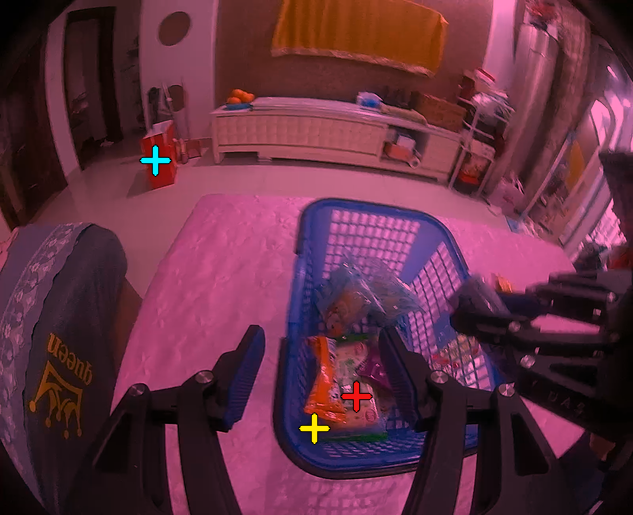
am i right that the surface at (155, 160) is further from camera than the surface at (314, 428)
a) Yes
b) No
a) Yes
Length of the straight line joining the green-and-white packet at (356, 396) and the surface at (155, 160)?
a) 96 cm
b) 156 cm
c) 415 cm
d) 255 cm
b) 156 cm
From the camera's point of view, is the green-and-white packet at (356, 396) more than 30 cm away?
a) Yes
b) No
b) No
